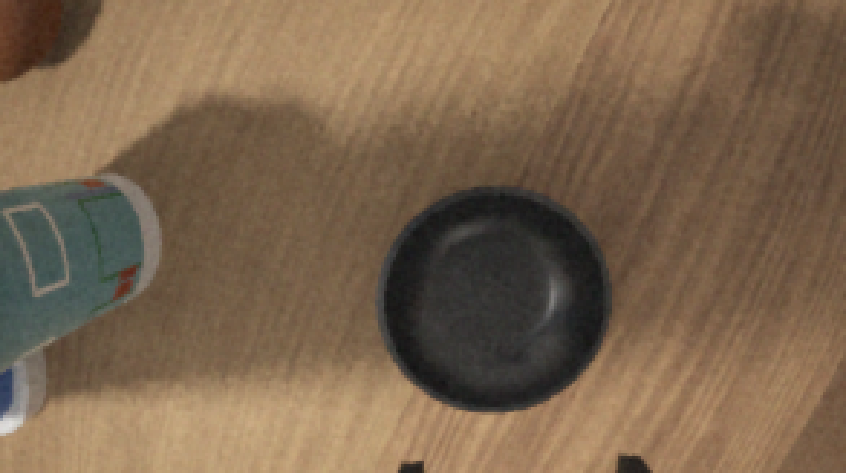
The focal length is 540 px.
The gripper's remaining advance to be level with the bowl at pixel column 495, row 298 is 4 inches.
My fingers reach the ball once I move 8 inches to the left, 5 inches up and 3 inches forward.
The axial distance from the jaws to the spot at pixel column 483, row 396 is 4 inches.
